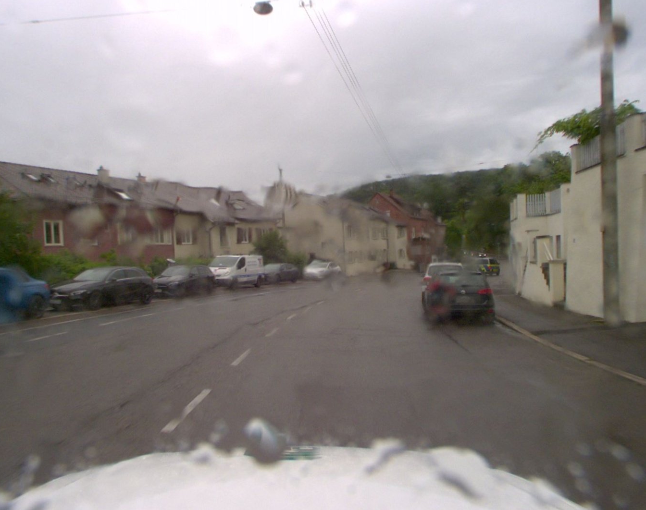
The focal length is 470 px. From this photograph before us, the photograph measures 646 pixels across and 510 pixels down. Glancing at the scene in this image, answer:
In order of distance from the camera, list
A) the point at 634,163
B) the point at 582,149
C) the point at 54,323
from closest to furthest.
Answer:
1. the point at 634,163
2. the point at 54,323
3. the point at 582,149

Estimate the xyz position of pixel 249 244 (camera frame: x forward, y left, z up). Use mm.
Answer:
(42974, 7159, 977)

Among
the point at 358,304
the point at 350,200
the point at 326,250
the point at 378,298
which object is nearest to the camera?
the point at 358,304

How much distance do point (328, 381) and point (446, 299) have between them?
7.12m

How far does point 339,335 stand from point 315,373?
361 centimetres

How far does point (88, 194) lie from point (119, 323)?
65.8 ft

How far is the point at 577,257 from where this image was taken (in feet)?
44.7

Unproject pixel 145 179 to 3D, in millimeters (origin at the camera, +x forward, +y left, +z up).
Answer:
(37030, 14715, 6092)

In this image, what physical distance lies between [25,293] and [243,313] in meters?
6.22

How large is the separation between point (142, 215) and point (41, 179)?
6.65 metres

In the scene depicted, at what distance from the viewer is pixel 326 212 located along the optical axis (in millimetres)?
51210

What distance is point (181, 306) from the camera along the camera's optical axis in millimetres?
17154

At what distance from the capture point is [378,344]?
9.50m

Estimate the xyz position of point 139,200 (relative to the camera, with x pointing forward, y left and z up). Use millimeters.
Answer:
(32707, 13486, 3906)

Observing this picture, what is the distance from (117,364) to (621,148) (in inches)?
469

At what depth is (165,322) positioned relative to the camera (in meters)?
12.3

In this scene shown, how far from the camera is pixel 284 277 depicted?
1273 inches

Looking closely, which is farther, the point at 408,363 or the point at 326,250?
the point at 326,250

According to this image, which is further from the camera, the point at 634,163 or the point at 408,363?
the point at 634,163

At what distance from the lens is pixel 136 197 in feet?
108

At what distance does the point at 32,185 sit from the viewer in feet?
83.9

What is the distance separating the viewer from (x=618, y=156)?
11.5 m

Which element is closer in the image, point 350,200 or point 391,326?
point 391,326
